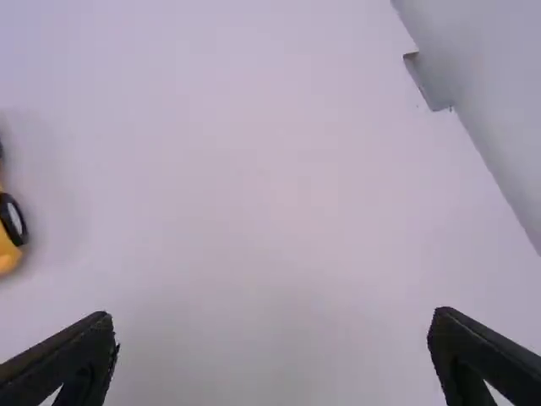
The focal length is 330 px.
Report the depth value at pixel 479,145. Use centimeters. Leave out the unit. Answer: 33.9
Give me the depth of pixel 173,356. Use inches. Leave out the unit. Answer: 7.0
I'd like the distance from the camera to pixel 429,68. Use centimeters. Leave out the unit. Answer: 34.6
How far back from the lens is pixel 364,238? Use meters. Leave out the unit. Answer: 0.244
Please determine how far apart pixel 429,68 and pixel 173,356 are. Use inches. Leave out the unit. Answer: 14.0
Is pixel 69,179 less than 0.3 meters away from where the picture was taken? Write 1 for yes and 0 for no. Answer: 1
